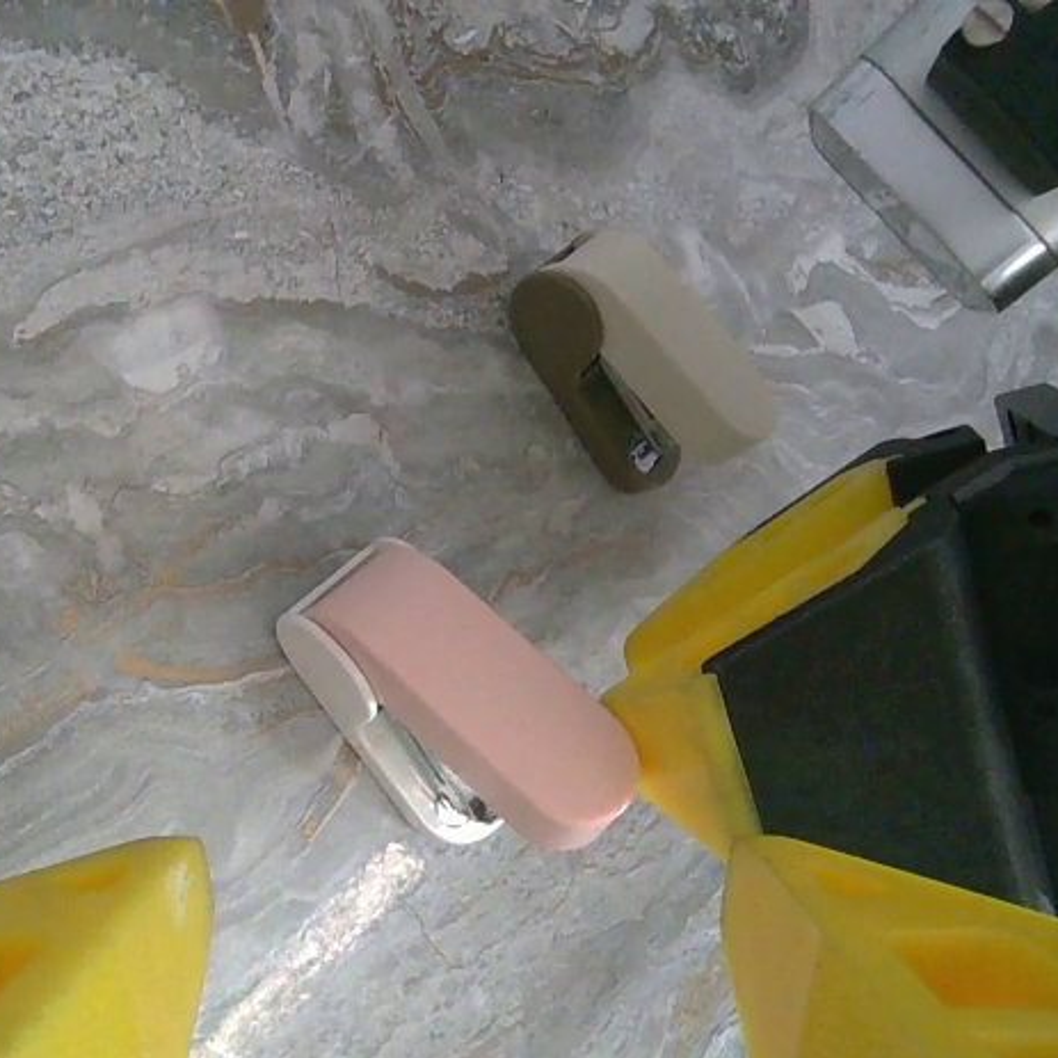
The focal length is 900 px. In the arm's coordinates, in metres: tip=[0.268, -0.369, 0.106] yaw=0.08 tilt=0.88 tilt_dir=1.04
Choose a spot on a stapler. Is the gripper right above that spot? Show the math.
Stapler: pixel (650, 378)
Spot straight below the gripper: (192, 832)
Offset right in the picture ≈ 0.091 m
Offset up in the picture ≈ 0.101 m
Picture right, in the arm's axes = (cos(yaw), sin(yaw)) = (cos(0.08), sin(0.08)) = (0.997, 0.080)
Picture up, in the arm's axes = (-sin(yaw), cos(yaw)) = (-0.080, 0.997)
Move = offset right × picture right + offset up × picture up = 0.091 × (0.997, 0.080) + 0.101 × (-0.080, 0.997) = (0.083, 0.108) m
Goal = tip + move = (0.268, -0.369) + (0.083, 0.108) = (0.351, -0.261) m
Distance to move = √(0.083² + 0.108²) = 0.136 m
Lined up (within 0.02 m)? 0.136 ≥ 0.02, so no
